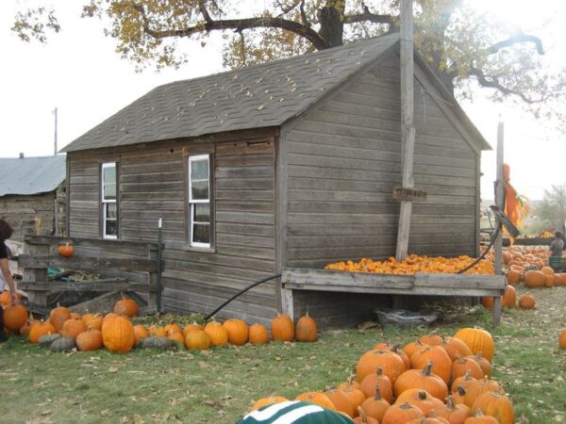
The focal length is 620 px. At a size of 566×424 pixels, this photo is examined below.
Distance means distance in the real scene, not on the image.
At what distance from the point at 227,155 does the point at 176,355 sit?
13.1ft

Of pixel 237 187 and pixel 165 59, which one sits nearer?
pixel 237 187

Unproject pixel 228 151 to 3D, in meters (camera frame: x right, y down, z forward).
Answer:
(-0.97, -1.09, 11.18)

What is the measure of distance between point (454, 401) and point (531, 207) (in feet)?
116

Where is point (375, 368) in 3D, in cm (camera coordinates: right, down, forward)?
(88, 150, 593)

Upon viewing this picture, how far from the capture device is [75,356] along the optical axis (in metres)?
8.45

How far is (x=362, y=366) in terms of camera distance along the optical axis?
6.11 meters

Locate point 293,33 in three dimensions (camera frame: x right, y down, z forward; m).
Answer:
(0.49, -8.13, 28.30)

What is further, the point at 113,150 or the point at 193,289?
the point at 113,150

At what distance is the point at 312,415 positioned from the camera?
2.57m

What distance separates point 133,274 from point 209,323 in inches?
187

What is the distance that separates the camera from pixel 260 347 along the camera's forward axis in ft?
30.4

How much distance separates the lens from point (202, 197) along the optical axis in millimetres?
11836

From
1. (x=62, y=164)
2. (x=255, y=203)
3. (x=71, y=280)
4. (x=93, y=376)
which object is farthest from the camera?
(x=62, y=164)

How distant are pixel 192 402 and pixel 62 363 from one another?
2.65m

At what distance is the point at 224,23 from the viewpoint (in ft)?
83.8

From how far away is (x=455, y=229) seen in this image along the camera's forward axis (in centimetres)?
1302

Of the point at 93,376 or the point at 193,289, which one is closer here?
the point at 93,376

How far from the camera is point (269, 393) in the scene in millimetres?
6730

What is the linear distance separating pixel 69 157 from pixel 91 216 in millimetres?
1843

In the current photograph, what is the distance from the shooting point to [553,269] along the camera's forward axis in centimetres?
1795

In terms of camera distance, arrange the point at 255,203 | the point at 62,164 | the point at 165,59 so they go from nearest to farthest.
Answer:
the point at 255,203, the point at 165,59, the point at 62,164

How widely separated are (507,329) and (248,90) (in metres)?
6.68
